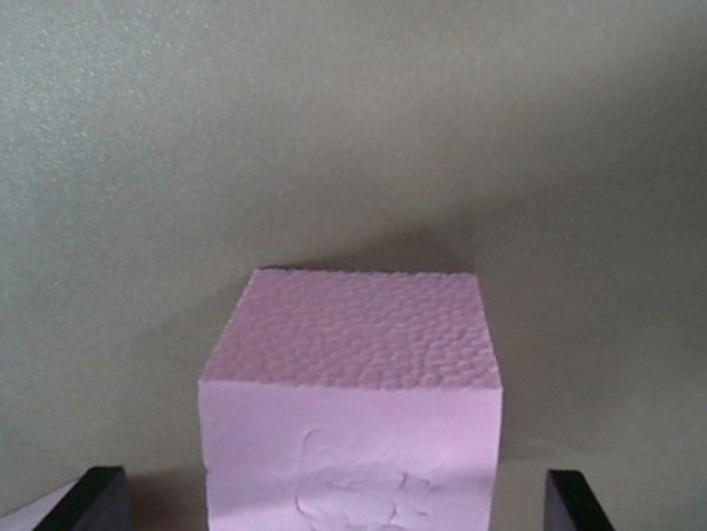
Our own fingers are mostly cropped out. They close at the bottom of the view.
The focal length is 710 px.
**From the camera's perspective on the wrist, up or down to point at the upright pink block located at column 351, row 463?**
Up.

